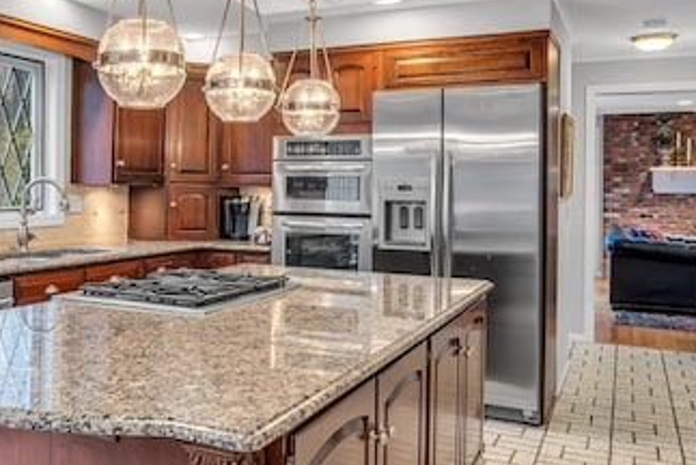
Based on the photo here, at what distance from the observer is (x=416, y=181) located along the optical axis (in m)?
4.69

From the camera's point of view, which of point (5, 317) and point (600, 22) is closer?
point (5, 317)

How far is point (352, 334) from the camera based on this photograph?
220 cm

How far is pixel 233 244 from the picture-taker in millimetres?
5307

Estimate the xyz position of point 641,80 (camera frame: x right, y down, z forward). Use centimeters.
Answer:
(236, -126, 678)

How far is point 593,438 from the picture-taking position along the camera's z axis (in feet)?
14.6

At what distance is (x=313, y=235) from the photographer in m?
4.96

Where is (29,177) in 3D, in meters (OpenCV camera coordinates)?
(-2.02, -0.34, 4.66)

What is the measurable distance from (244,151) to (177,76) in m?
3.02

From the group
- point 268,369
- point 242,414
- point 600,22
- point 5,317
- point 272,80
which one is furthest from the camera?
point 600,22

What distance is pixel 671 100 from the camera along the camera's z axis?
8.98 meters

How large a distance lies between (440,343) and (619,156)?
10359 mm

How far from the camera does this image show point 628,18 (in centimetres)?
527

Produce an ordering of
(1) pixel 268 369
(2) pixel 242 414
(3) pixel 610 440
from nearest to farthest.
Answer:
(2) pixel 242 414 → (1) pixel 268 369 → (3) pixel 610 440

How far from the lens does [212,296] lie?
2553 mm

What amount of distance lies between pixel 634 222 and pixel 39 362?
11.6 m

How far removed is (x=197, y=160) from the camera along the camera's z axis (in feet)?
17.7

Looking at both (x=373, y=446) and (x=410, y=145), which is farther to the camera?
(x=410, y=145)

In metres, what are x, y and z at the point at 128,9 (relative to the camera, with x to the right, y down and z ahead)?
(-1.41, -1.43, 4.75)

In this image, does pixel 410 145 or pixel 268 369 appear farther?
pixel 410 145

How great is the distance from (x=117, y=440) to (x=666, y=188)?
11.5 metres

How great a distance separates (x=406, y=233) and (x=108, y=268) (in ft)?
5.78

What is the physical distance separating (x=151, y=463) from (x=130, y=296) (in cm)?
108
